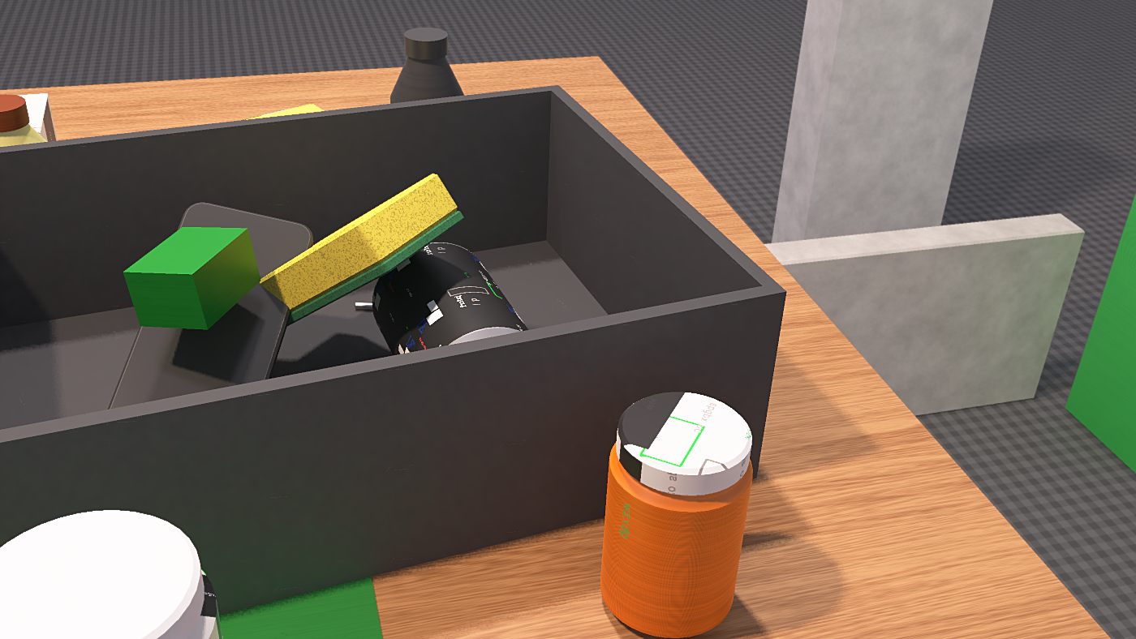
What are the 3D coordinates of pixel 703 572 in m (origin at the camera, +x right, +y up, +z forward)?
(0.060, -0.112, 0.514)

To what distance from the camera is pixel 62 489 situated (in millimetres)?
474

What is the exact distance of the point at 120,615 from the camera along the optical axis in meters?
0.37

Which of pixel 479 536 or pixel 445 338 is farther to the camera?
pixel 445 338

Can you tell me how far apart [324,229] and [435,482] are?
0.29m

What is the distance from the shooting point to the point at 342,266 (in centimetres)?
62.1

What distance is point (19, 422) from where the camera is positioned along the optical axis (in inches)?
25.68

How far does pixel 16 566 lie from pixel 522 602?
0.24 meters

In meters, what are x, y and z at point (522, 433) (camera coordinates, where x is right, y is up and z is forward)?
(-0.022, -0.055, 0.557)

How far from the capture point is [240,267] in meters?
0.63

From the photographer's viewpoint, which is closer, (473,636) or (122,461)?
(122,461)

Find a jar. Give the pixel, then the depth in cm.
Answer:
(675, 513), 49.4 cm

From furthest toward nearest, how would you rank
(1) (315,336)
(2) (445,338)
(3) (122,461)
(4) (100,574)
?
(1) (315,336) > (2) (445,338) > (3) (122,461) > (4) (100,574)

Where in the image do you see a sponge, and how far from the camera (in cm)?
(364, 248), 60.6 cm

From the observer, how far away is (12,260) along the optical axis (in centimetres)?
71.4

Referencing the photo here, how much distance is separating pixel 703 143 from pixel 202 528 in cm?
286.0

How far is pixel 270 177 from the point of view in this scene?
2.469 ft

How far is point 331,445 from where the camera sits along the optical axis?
516 mm

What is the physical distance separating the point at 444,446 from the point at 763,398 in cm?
17.6
